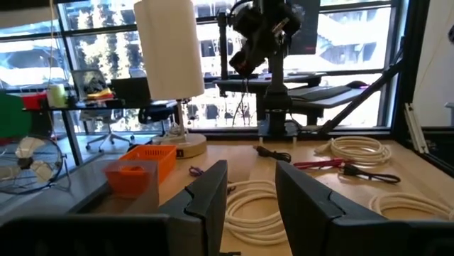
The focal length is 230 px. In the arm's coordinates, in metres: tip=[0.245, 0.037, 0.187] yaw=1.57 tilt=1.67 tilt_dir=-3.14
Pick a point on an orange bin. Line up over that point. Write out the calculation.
Orange bin: at (128, 180)
Spot straight below the gripper: below the picture
Error right in the picture ≈ -0.223 m
Error up in the picture ≈ 0.321 m
Picture right, in the arm's axes = (cos(yaw), sin(yaw)) = (cos(1.57), sin(1.57)) = (0.001, 1.000)
Picture up, in the arm's axes = (-sin(yaw), cos(yaw)) = (-1.000, 0.001)
Move = error right × picture right + error up × picture up = -0.223 × (0.001, 1.000) + 0.321 × (-1.000, 0.001) = (-0.321, -0.223) m
Target = tip + move = (0.245, 0.037) + (-0.321, -0.223) = (-0.076, -0.186) m
Length of the move = √((-0.321)² + (-0.223)²) = 0.391 m
Lined up to begin with (within 0.02 m)? 0.391 ≥ 0.02, so no
